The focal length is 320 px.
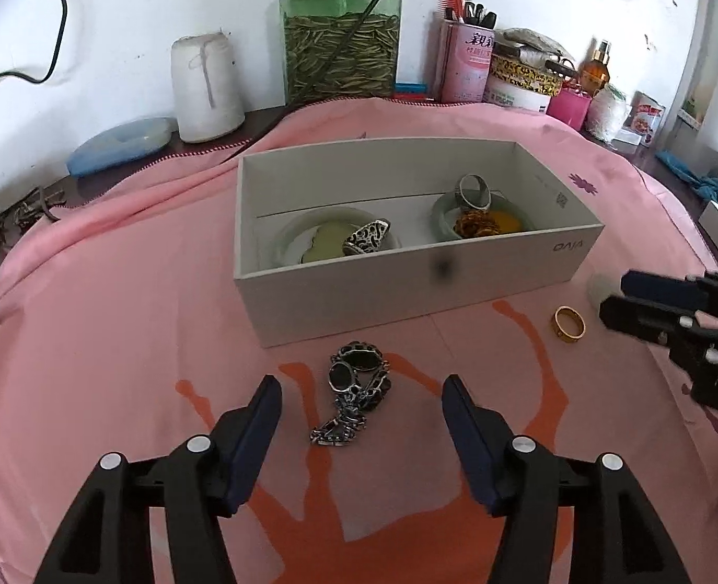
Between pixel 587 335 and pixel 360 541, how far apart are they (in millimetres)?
154

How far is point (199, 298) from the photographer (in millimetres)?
154

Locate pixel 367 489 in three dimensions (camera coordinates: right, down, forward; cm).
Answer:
(0.3, 7.3, 10.3)

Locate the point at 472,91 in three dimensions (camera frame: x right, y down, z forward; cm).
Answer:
(13.7, -24.7, 32.2)

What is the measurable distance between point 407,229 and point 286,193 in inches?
2.98

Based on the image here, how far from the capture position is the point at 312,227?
7.34 inches

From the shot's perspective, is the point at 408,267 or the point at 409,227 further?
the point at 409,227

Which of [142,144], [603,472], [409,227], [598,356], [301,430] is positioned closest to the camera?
[603,472]

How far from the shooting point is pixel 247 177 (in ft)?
0.53

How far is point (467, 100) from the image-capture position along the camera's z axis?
33.1 cm

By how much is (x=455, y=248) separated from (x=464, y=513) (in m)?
0.10

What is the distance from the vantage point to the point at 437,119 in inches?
11.54

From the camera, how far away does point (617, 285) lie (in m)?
0.17

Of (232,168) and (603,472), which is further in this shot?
(232,168)

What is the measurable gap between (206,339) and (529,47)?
46.4cm

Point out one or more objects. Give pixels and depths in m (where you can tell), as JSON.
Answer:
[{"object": "green jar", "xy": [369, 57], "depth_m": 0.250}, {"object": "chain bracelet", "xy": [353, 394]}, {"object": "white box", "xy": [414, 289], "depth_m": 0.133}, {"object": "gold ring", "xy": [568, 324]}, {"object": "matt pink cloth", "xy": [100, 321], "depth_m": 0.142}]

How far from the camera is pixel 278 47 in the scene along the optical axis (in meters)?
0.28

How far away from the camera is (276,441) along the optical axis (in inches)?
4.47
